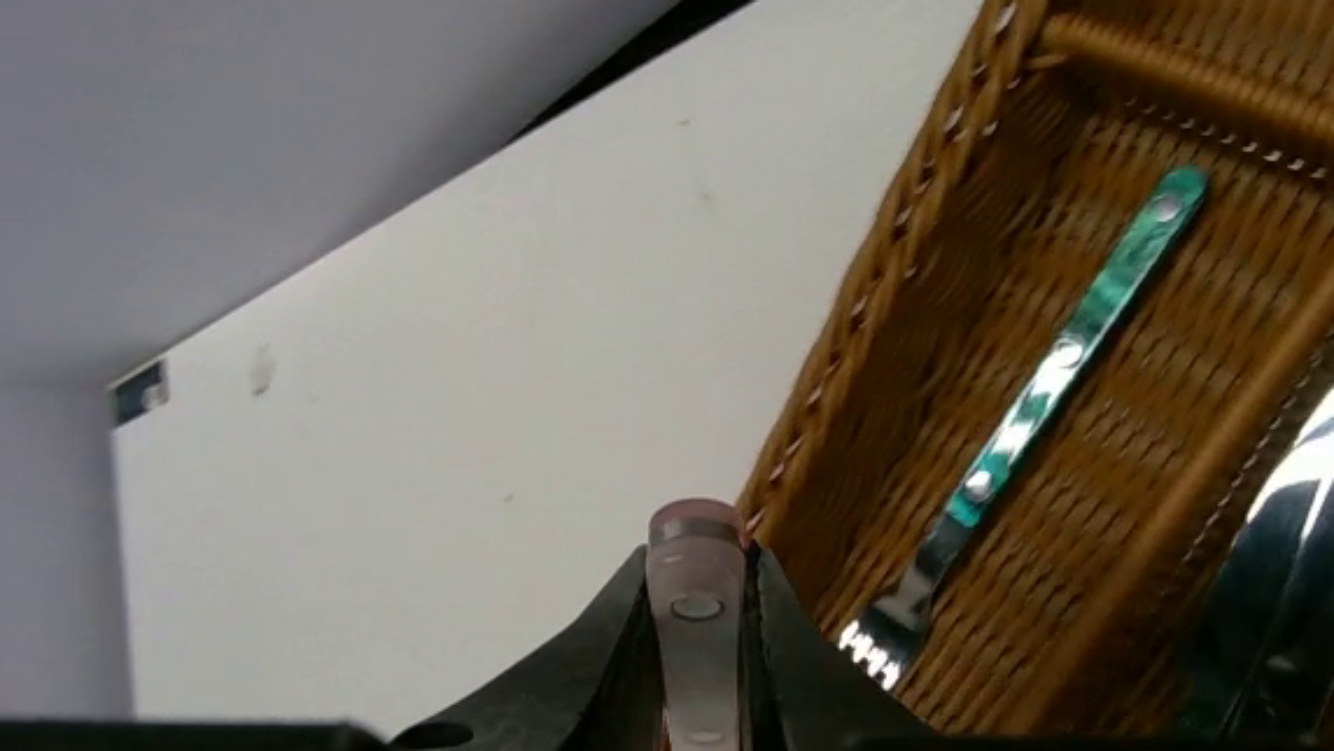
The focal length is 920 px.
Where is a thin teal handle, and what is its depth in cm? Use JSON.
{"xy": [1162, 220], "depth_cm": 24.6}
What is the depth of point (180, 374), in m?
0.662
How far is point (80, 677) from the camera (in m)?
0.747
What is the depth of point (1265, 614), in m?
0.235
